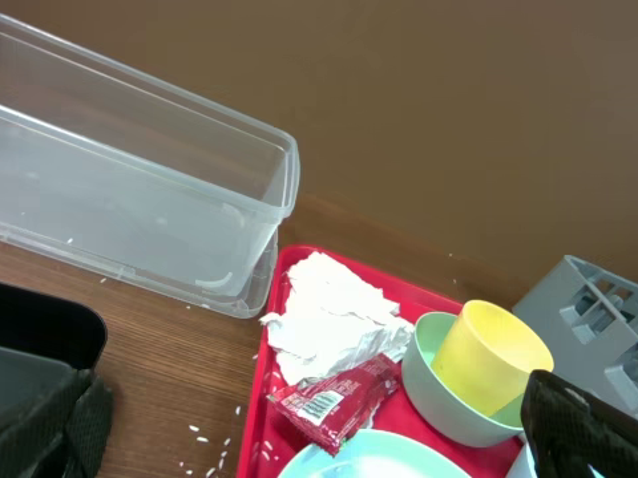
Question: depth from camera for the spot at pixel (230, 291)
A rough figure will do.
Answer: 14 in.

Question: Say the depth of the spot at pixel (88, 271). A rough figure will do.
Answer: 13 in.

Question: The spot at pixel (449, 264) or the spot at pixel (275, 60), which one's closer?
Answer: The spot at pixel (275, 60).

